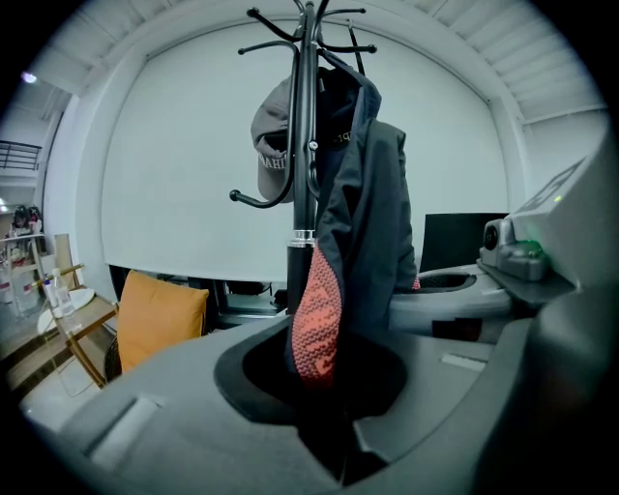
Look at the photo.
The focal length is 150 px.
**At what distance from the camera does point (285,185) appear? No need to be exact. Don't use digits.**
twenty centimetres

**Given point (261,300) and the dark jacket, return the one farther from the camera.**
point (261,300)

